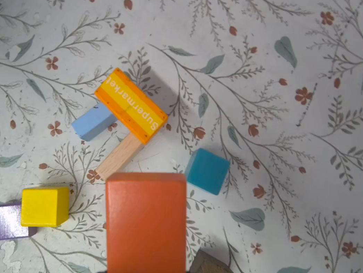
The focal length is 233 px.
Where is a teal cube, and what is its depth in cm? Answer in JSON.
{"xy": [206, 171], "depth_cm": 19.7}
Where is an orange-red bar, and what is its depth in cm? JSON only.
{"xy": [145, 240], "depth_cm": 8.3}
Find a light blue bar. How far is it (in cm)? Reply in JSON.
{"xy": [92, 124], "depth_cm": 20.2}
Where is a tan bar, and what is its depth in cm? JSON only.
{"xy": [119, 157], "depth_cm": 19.8}
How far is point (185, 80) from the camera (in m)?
0.234
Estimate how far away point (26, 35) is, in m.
0.238
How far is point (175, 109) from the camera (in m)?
0.232
